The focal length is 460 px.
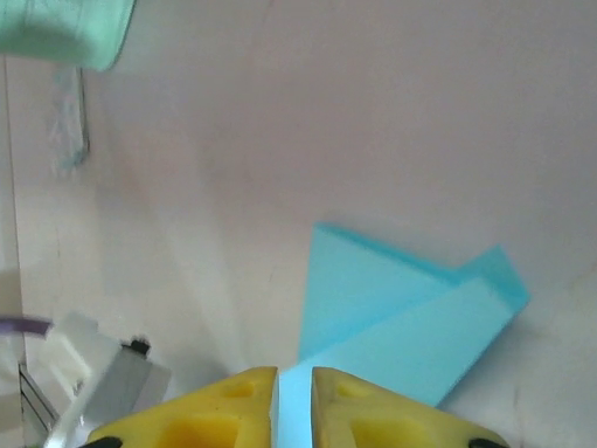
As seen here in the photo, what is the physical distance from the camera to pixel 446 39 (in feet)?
0.455

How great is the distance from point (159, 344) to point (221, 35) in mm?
198

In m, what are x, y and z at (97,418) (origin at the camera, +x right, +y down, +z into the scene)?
(-0.067, 0.065, 0.151)

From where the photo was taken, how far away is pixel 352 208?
6.75 inches

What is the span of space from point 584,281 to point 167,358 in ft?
0.822

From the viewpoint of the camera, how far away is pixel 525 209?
0.126m

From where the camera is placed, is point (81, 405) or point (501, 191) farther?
point (81, 405)

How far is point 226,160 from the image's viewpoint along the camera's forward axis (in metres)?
0.231

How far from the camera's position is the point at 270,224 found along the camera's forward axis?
208mm

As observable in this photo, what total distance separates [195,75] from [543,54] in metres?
0.177

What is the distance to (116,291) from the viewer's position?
35.6 cm

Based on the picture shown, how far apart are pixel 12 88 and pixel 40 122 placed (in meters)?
0.139

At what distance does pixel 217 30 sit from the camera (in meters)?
0.228

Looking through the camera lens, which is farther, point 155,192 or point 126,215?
point 126,215

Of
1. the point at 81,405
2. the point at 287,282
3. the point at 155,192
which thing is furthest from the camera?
the point at 155,192

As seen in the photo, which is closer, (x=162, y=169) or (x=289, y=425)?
(x=289, y=425)

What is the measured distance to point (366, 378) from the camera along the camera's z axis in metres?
0.172

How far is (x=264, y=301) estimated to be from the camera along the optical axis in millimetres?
215

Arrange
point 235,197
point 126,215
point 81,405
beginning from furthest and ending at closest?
1. point 126,215
2. point 235,197
3. point 81,405

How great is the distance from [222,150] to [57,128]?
26.5 centimetres

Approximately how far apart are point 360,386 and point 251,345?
15.2 centimetres

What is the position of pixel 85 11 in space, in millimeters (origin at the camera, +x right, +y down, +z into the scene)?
(-131, -131, 277)

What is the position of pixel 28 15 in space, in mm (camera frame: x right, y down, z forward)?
(-158, -122, 263)
